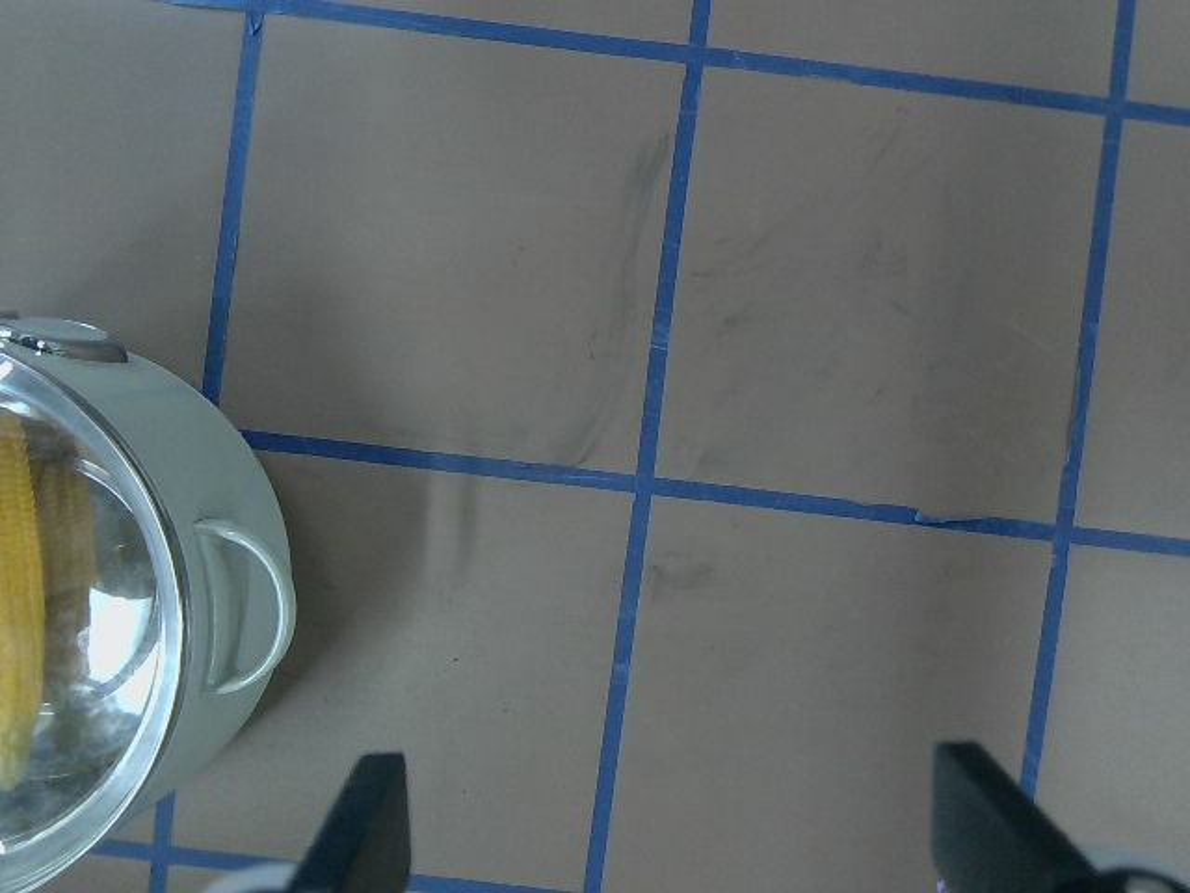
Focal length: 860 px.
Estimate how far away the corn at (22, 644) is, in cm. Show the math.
Actual size ≈ 16.0 cm
Edge pixels: (22, 430), (22, 780)
Size in pixels = 780 - 430 = 350 px
Depth = focal length × actual size / size in pixels = 860 × 16.0 / 350 = 39.3 cm
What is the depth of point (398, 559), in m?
0.480
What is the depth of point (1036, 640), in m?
0.486
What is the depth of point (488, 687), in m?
0.482
